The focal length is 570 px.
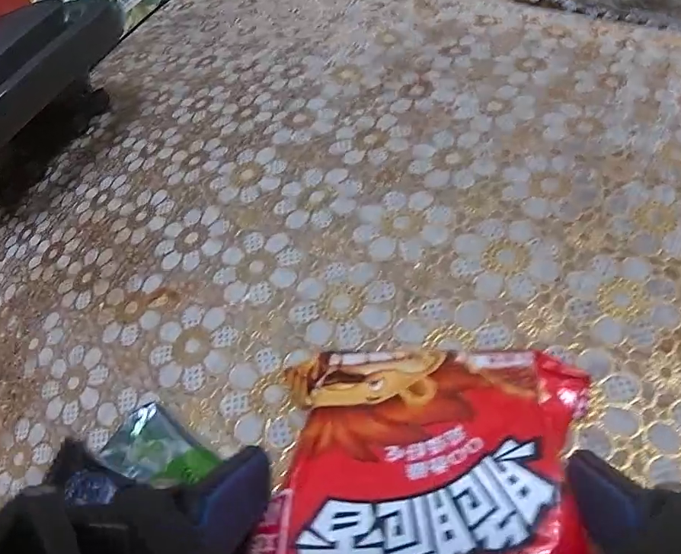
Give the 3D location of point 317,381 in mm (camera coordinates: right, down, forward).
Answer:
(-7, 28, 151)

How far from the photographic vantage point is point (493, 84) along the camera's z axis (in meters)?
0.297

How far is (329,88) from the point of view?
1.086 feet

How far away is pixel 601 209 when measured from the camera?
22.2 cm

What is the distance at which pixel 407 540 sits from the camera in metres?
0.114

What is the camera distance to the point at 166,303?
0.858 feet

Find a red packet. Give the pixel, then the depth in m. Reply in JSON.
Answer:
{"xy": [431, 493], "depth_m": 0.120}

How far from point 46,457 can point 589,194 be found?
0.271 meters

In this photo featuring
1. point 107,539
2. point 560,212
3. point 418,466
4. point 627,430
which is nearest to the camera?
point 107,539

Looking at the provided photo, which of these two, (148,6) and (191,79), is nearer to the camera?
(191,79)

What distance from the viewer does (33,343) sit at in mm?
277

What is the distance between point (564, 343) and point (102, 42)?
0.329m

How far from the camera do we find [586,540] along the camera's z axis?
106mm

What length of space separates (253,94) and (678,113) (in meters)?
0.259

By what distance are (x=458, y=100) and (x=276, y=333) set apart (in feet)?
0.529

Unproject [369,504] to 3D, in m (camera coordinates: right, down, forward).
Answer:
(0.006, 0.051, 0.121)

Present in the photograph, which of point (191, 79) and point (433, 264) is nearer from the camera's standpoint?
point (433, 264)

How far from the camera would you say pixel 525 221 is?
0.752ft
